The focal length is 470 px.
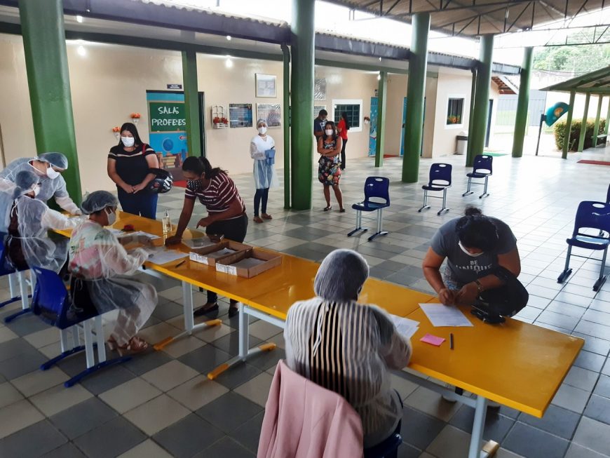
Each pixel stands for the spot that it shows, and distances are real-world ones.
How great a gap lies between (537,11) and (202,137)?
10.2m

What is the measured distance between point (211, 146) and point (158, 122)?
1.65 metres

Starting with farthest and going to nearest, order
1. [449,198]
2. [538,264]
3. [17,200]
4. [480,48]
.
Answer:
[480,48] → [449,198] → [538,264] → [17,200]

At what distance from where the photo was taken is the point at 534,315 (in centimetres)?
464

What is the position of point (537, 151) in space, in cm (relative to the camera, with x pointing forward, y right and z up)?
(1964, 963, 319)

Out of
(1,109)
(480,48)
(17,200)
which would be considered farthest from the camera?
(480,48)

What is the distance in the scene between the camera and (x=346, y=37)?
32.6 ft

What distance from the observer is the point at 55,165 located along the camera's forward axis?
496cm

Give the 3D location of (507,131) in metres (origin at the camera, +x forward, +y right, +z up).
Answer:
(30.11, 12.89, 6.19)

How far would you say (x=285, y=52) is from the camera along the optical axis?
27.8ft

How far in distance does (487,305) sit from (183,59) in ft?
28.8

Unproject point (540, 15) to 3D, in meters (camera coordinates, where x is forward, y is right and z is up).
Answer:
(14.10, 7.01, 6.34)

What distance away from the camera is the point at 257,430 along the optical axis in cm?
298

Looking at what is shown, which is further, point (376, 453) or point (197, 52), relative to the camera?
point (197, 52)

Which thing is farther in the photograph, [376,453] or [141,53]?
[141,53]

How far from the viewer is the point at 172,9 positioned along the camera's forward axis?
261 inches

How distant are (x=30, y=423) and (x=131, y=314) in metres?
0.94

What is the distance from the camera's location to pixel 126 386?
344 centimetres

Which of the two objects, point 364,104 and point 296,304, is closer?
point 296,304

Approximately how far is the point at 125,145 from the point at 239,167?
823cm

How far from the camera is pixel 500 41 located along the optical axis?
19.9m

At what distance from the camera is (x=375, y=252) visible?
665 cm

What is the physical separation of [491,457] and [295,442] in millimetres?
1448
